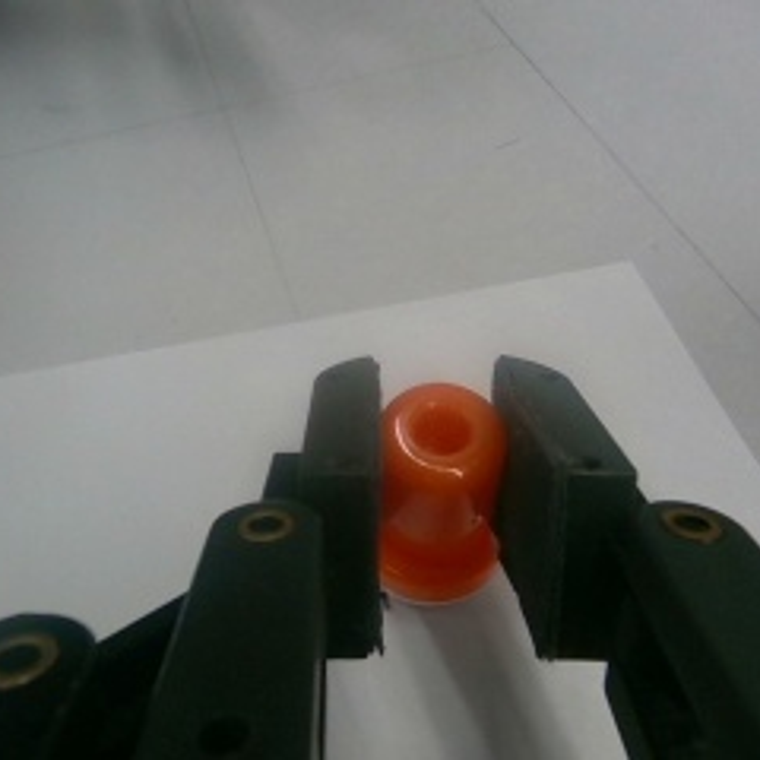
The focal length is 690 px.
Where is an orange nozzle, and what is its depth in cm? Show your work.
Location: (444, 438)
Endpoints: (440, 600), (446, 385)
Size in the image = sqrt((446 - 440)^2 + (600 - 385)^2) = 215 px
True size: about 3.0 cm
Distance = focal length * true size / size in the image = 690 * 3.0 / 215 = 9.6 cm
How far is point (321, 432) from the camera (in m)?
0.082
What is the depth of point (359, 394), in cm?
9.1
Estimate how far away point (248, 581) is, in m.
0.061
